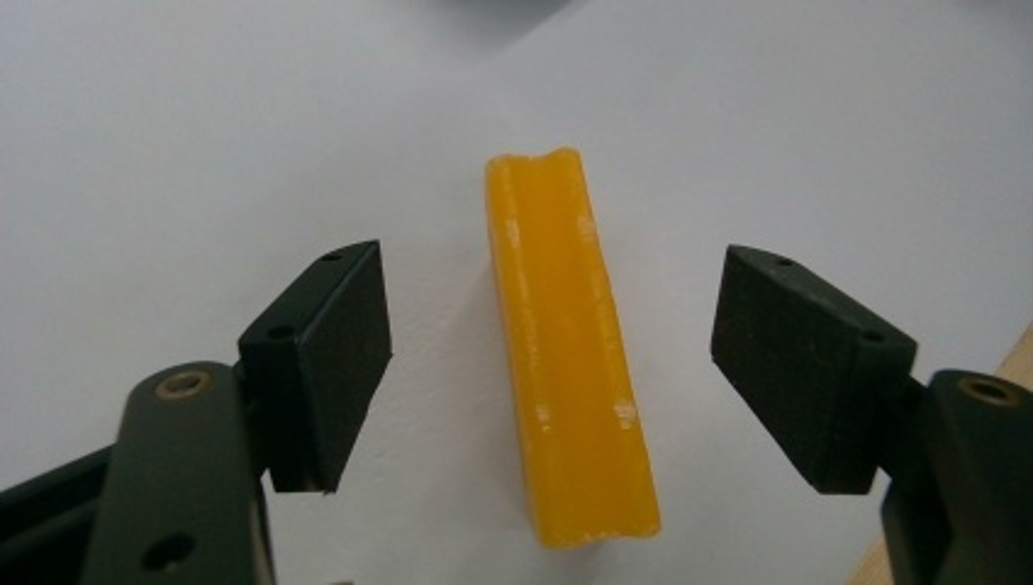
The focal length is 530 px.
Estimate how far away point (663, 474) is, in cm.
18.8
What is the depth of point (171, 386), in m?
0.07
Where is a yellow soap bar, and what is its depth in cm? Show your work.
Position in the image: (566, 354)
Edge pixels: (529, 156), (599, 540)
Apparent span = sqrt((599 - 529)^2 + (540 - 156)^2) = 390 px
True span ≈ 10.4 cm
Distance from the camera = focal length * true span / apparent span = 530 * 10.4 / 390 = 14.1 cm
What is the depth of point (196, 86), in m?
0.24
